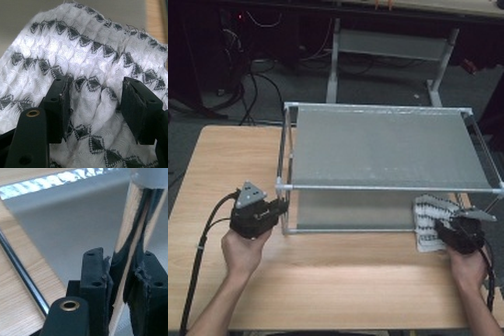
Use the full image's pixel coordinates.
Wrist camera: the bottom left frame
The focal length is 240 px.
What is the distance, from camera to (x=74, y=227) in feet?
0.965

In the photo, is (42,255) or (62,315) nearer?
(62,315)

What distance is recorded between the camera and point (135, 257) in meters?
0.084

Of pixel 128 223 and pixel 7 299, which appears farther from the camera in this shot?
pixel 7 299

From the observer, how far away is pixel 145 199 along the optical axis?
0.229 feet

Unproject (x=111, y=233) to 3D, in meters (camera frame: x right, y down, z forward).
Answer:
(0.034, -0.023, 0.295)

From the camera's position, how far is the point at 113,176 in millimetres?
392

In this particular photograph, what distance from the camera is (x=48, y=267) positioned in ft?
0.816

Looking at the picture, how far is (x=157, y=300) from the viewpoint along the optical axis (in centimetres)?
7.5

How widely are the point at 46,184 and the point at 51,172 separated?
0.040 m

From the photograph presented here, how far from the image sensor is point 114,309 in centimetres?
9.6

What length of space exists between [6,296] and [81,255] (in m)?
0.090

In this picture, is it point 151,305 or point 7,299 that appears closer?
point 151,305

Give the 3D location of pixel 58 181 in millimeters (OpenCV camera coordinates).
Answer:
(-37, -105, 360)

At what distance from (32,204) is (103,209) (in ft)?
0.313

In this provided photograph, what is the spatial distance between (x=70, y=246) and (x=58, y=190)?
0.371 feet

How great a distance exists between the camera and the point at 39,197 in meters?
0.331

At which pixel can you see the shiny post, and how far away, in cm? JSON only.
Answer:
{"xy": [137, 226], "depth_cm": 7.6}
